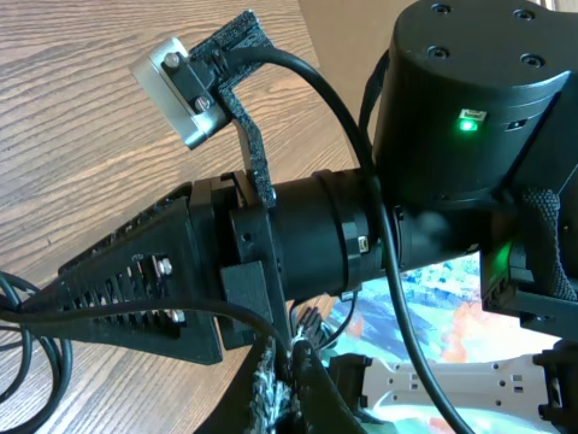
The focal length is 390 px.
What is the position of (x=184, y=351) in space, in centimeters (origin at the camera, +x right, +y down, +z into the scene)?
(-4.3, 5.5, 16.0)

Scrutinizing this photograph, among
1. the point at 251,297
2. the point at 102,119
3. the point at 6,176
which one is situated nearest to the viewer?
the point at 251,297

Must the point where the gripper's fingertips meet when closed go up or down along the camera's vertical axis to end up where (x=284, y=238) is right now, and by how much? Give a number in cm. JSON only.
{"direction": "up", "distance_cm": 2.5}

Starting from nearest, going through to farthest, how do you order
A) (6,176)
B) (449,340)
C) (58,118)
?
(6,176)
(58,118)
(449,340)

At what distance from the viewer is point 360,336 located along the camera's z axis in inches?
49.46

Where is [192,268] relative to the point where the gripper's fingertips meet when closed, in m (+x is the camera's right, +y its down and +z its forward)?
(-0.036, -0.014, 0.053)

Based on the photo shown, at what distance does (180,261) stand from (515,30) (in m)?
0.14

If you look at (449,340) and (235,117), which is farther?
(449,340)

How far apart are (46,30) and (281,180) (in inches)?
15.68

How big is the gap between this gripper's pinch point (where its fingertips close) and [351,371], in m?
0.42

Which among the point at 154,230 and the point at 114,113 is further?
the point at 114,113

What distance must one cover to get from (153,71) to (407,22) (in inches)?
3.65

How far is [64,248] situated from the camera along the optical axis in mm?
362

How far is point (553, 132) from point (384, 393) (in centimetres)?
37.9

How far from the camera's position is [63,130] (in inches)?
14.87

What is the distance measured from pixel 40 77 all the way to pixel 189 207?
318mm

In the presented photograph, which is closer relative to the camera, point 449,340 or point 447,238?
point 447,238

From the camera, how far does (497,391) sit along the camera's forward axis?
14.64 inches

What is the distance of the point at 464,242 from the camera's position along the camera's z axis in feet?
0.60

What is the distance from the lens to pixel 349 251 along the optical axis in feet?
0.56

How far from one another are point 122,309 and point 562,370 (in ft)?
1.25

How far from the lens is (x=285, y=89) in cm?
74.5

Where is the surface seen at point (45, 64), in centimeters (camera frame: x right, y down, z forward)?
(-23.4, -14.6, 37.2)

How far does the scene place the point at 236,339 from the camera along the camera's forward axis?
16.5 cm

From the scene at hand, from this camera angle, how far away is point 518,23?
0.12 m

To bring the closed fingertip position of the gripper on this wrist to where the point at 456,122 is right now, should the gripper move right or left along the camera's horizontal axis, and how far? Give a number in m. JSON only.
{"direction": "right", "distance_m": 0.055}

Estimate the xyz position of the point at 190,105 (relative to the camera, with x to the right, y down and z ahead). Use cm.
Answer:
(-3.8, -4.3, 15.2)
